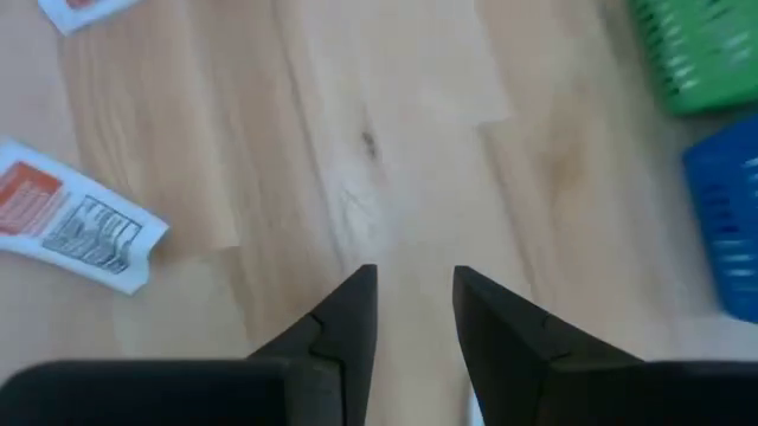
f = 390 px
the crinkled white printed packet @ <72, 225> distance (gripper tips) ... 11 centimetres
